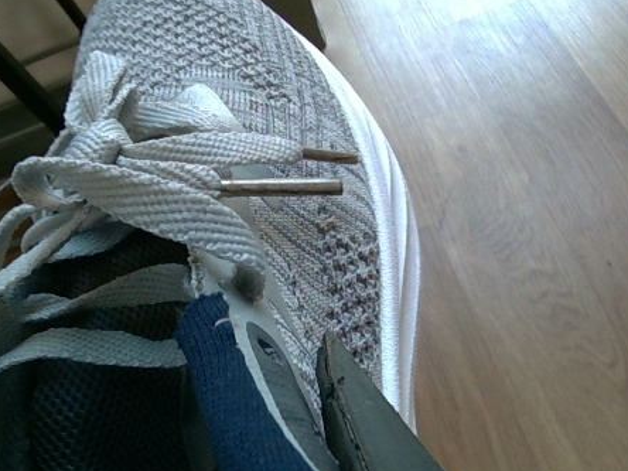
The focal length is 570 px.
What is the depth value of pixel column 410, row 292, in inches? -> The depth is 5.3 in.
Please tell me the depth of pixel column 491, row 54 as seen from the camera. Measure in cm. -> It's about 71.7 cm away.
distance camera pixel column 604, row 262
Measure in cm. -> About 57.5 cm.
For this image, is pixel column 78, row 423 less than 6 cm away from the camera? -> no
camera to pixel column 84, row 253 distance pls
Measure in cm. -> About 11.3 cm.
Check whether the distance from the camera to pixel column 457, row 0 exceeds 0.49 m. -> yes
